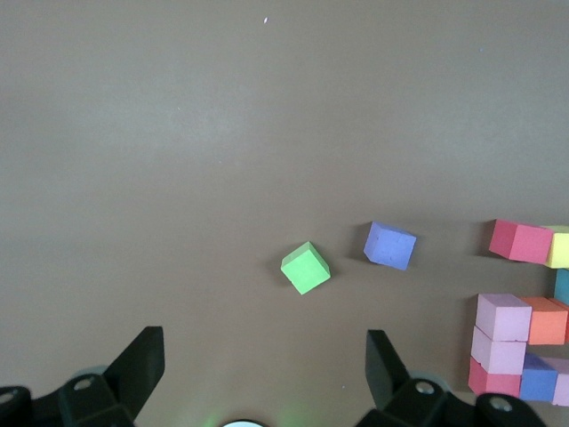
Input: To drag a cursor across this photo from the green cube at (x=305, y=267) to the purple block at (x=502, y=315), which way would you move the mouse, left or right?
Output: Right.
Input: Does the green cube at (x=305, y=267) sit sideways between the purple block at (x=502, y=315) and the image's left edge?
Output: Yes.
